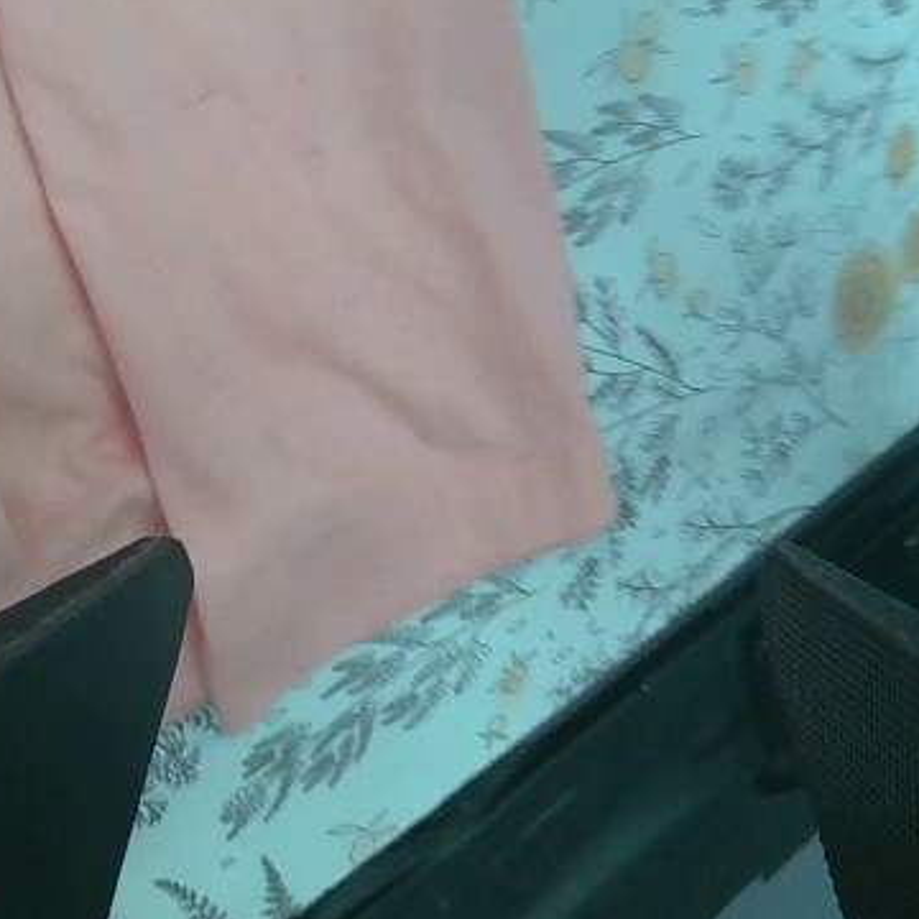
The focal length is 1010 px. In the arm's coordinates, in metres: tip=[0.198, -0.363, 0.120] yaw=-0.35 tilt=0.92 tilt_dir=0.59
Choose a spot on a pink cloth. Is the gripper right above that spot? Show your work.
Pink cloth: pixel (118, 213)
Going straight down, the gripper lands at: (212, 466)
Error right in the picture ≈ -0.015 m
Error up in the picture ≈ 0.054 m
Picture right, in the arm's axes = (cos(yaw), sin(yaw)) = (cos(-0.35), sin(-0.35)) = (0.939, -0.343)
Picture up, in the arm's axes = (-sin(yaw), cos(yaw)) = (0.343, 0.939)
Move = error right × picture right + error up × picture up = -0.015 × (0.939, -0.343) + 0.054 × (0.343, 0.939) = (0.004, 0.056) m
Target = tip + move = (0.198, -0.363) + (0.004, 0.056) = (0.202, -0.307) m
Distance to move = √(0.004² + 0.056²) = 0.056 m
Lined up (within 0.02 m)? 0.056 ≥ 0.02, so no
